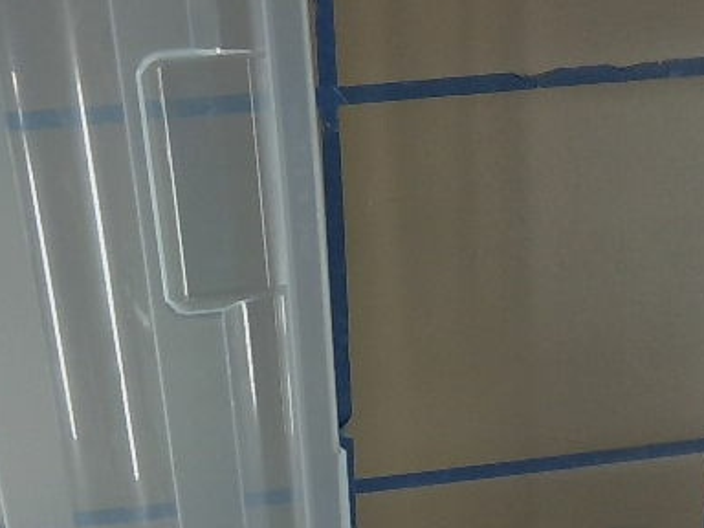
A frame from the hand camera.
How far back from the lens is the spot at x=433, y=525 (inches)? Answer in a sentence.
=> From where the picture was taken, the spot at x=433, y=525 is about 21.5 in away.
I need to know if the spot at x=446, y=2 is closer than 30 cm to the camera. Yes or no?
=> No.
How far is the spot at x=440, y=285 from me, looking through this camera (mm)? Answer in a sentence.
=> Looking through the camera, the spot at x=440, y=285 is about 498 mm away.
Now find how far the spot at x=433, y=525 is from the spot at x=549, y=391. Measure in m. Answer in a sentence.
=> The spot at x=549, y=391 and the spot at x=433, y=525 sit about 0.112 m from each other.
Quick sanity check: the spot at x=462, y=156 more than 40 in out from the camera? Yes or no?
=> No.
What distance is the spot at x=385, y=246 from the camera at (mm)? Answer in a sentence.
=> The distance from the camera to the spot at x=385, y=246 is 485 mm.
